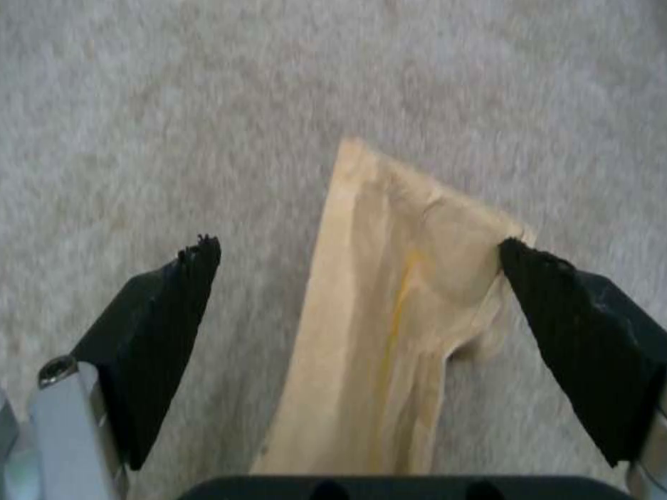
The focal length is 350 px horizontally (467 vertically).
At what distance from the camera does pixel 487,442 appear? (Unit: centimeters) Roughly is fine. The camera is 15 centimeters from pixel 487,442.
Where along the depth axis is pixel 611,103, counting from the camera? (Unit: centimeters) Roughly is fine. 25 centimeters.
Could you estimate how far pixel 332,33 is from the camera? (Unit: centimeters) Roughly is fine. Roughly 25 centimeters from the viewpoint.
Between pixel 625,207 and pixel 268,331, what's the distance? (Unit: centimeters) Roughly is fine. Estimated: 22 centimeters.
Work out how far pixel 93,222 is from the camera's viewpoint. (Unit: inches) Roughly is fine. Close to 7 inches.
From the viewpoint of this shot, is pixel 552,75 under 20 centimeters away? no
